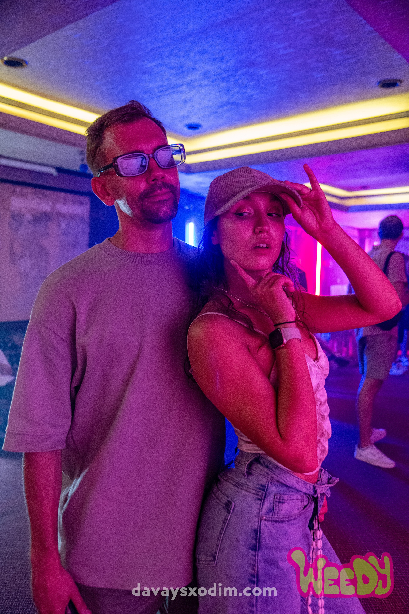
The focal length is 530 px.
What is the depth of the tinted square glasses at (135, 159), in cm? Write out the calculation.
Endpoints: (97, 171), (185, 153)
True size ≈ 18.5 cm
Size in the image = √((185 − 97)² + (171 − 153)²) = 90 px
Depth = focal length × true size / size in the image = 530 × 18.5 / 90 = 108.9 cm
